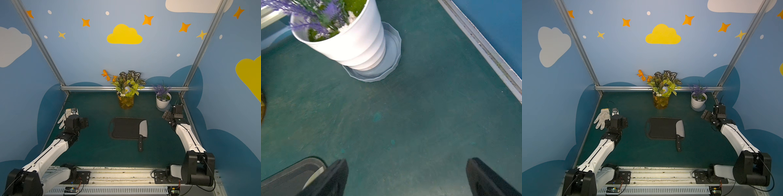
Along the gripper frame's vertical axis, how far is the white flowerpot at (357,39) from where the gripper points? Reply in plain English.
Looks like 7.4 cm up.

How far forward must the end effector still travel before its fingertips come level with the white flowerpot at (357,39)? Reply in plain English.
Around 13.8 cm to go.

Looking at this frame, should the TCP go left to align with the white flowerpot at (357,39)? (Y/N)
Y.

